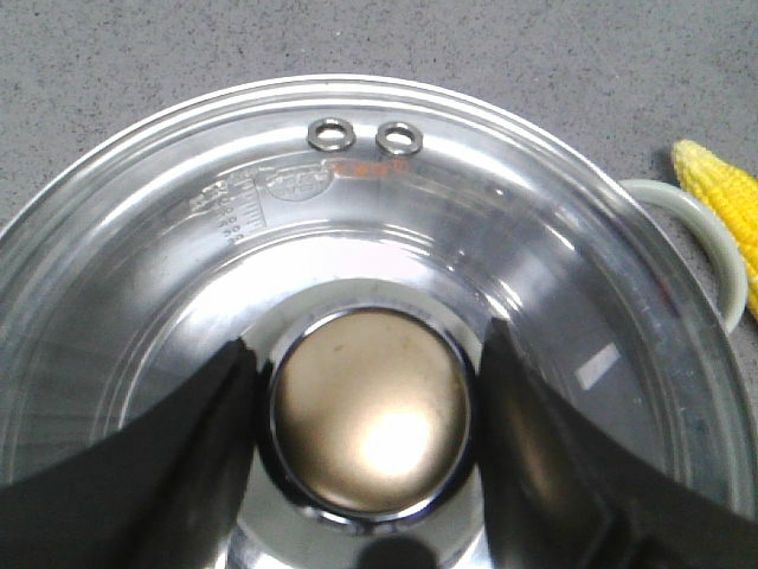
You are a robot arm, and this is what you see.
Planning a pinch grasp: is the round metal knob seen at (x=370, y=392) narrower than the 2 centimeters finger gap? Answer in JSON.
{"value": false}
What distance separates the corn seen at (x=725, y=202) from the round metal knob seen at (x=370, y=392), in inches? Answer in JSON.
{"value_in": 12.0}
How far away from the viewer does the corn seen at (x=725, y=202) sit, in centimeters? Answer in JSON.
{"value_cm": 33.2}
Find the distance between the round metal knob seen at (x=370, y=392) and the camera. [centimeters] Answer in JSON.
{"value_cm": 10.8}
